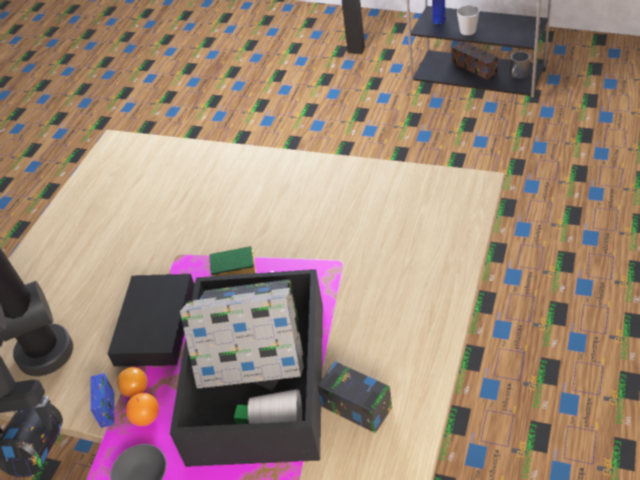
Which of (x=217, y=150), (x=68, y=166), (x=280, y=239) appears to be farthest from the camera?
(x=68, y=166)

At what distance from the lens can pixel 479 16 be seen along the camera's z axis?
328.1 cm

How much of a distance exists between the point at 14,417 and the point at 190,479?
387 mm

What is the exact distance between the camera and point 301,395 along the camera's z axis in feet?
5.372

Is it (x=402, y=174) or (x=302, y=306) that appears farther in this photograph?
(x=402, y=174)

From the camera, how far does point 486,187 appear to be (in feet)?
6.563

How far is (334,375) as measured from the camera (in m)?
1.574

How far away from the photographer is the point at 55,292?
1932 millimetres

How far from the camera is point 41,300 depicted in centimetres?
166.9

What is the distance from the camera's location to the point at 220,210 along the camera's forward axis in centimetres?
206.3

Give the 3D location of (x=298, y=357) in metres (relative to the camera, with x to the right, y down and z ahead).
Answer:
(-0.041, 0.226, 1.567)

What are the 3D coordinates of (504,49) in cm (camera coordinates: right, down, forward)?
(78.9, -81.5, 348.9)

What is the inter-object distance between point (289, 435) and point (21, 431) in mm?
463

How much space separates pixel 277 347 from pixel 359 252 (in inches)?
16.77

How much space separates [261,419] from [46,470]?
1060mm

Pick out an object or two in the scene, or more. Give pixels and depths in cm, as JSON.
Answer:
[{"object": "cup", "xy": [275, 408], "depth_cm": 154.0}]

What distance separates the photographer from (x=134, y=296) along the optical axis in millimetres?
1825

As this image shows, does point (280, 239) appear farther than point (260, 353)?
Yes
